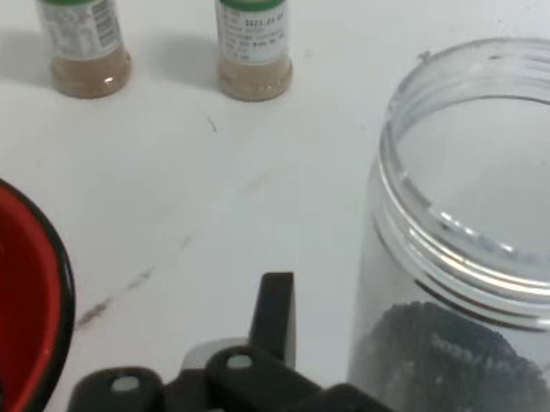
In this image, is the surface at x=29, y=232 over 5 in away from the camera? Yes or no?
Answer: Yes.
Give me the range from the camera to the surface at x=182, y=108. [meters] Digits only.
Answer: 0.422
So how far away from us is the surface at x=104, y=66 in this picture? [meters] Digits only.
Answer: 0.416
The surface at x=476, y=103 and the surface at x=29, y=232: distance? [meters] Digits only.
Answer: 0.180
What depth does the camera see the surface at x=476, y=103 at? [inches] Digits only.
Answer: 6.8
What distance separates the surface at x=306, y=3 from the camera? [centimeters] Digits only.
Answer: 47.6
